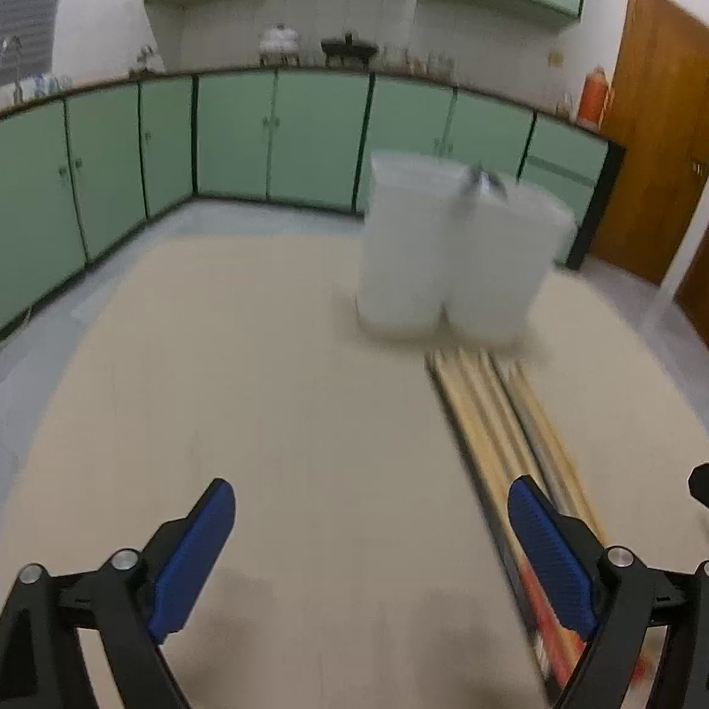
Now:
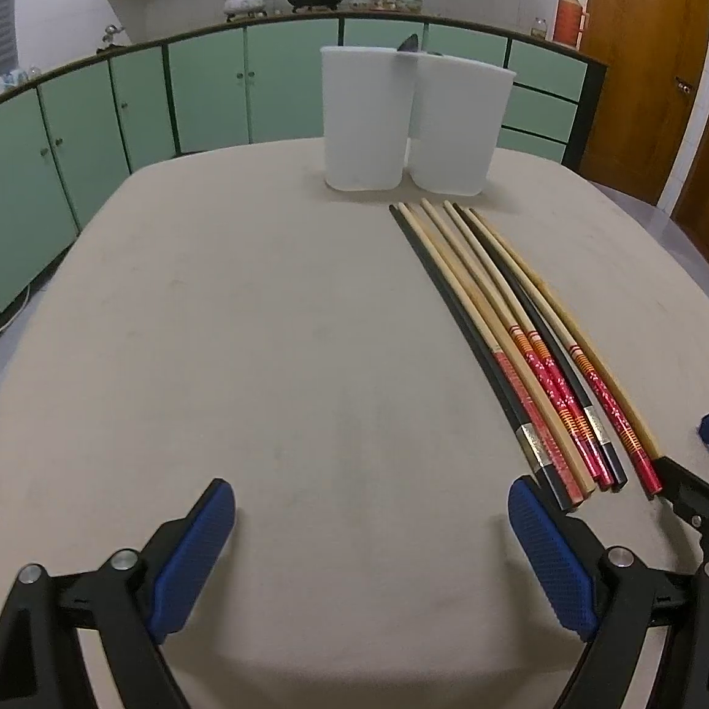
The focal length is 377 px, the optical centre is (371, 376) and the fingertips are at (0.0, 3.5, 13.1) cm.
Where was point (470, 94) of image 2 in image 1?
[518, 242]
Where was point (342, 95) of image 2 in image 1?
[389, 234]
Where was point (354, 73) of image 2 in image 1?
[407, 210]
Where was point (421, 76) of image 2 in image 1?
[474, 222]
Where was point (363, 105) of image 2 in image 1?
[410, 247]
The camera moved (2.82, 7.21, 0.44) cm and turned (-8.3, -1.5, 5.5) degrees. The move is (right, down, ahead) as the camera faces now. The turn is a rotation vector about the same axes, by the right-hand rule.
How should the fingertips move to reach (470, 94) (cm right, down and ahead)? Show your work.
Same point in image 1: (518, 242)
Lens distortion: too large to triangulate
Depth ≈ 21.2 cm
Right of the camera ≈ 7.3 cm
Down from the camera ≈ -20.7 cm
From the fingertips = (right, down, depth) − fingertips = (7.3, -20.7, 21.2) − (0.0, 3.5, 13.1) = (7.3, -24.2, 8.1) cm
Between the fingers? no
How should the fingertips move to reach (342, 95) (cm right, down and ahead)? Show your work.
Same point in image 1: (389, 234)
Lens distortion: too large to triangulate
Depth ≈ 21.2 cm
Right of the camera ≈ -2.1 cm
Down from the camera ≈ -19.9 cm
From the fingertips = (right, down, depth) − fingertips = (-2.1, -19.9, 21.2) − (0.0, 3.5, 13.1) = (-2.1, -23.4, 8.1) cm
Between the fingers? no
